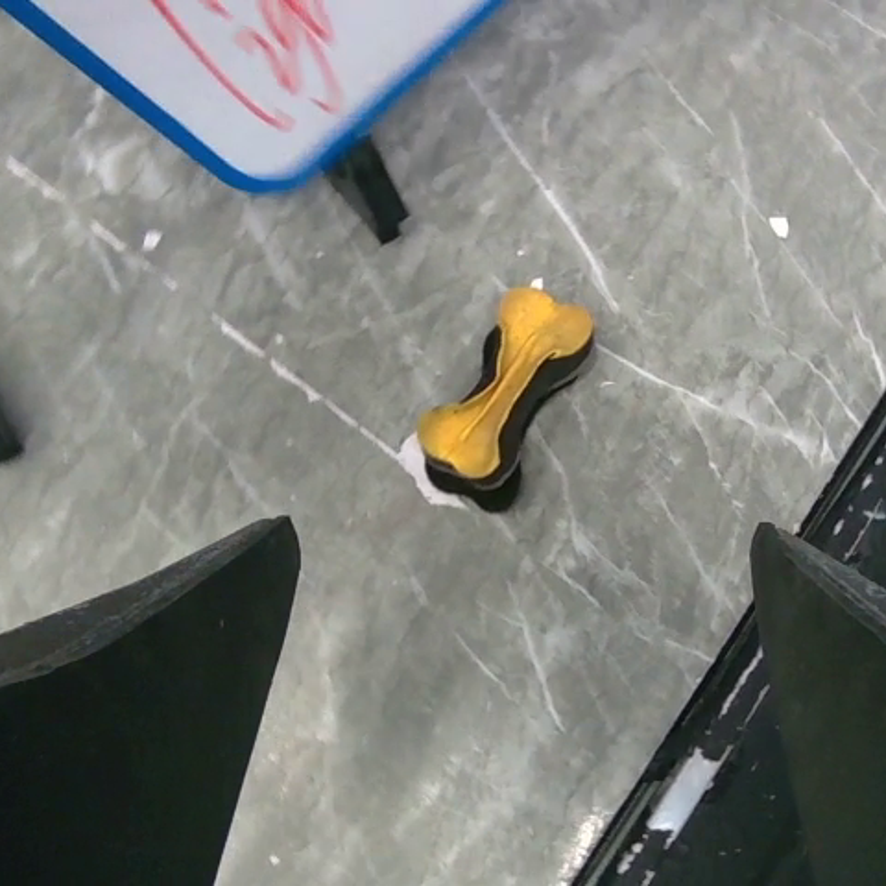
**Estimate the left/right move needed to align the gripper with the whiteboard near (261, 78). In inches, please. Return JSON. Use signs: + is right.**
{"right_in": -3.1}

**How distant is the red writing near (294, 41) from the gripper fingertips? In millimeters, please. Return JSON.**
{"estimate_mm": 167}

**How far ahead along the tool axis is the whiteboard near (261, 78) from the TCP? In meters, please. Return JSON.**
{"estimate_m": 0.142}

